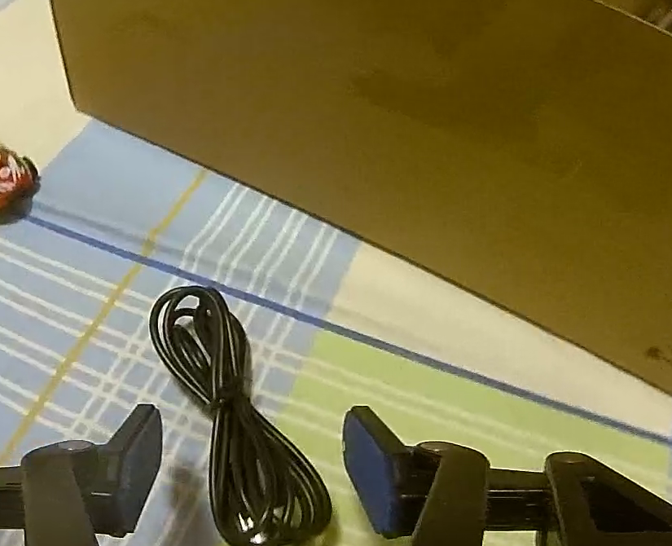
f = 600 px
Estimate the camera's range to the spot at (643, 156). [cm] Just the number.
15.7
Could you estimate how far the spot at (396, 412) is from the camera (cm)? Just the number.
20.1
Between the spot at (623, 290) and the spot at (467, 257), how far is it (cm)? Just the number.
5.9
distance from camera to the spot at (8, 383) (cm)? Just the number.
18.6
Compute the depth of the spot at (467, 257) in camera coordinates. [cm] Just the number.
22.2
